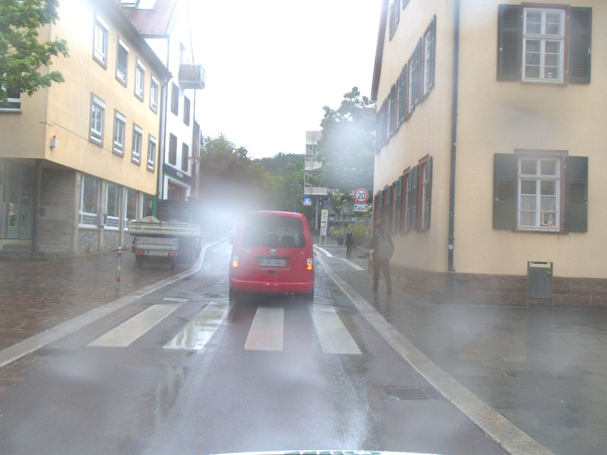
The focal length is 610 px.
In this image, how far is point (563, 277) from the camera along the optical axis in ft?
42.9

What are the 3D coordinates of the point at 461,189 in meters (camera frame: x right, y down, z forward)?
(3.38, -0.77, 13.07)

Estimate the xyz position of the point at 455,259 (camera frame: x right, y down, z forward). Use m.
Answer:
(3.21, 0.66, 12.95)

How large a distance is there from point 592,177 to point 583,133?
0.94 metres

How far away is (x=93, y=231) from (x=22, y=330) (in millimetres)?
18911

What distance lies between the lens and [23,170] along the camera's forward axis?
74.8 feet

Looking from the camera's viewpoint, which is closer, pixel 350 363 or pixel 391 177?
pixel 391 177

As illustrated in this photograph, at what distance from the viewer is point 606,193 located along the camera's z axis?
1307 cm

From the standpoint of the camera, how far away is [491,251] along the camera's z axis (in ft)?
42.6

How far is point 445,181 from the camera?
42.9 feet

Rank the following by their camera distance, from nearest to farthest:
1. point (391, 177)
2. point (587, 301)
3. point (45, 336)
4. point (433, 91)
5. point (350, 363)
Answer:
point (45, 336) → point (587, 301) → point (433, 91) → point (391, 177) → point (350, 363)

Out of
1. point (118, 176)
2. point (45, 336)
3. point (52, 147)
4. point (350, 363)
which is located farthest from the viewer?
point (118, 176)

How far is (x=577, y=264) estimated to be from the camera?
1298cm

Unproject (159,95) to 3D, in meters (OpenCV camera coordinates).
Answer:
(-8.60, -7.55, 36.63)

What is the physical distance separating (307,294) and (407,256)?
5.45 metres

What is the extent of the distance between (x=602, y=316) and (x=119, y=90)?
76.3ft

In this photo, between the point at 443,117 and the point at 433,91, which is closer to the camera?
the point at 443,117

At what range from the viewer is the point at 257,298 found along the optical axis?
37.9 feet

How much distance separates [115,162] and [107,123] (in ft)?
6.85

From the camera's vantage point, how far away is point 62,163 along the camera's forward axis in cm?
2245

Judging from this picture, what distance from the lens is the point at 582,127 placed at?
513 inches

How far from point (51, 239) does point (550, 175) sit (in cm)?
1885
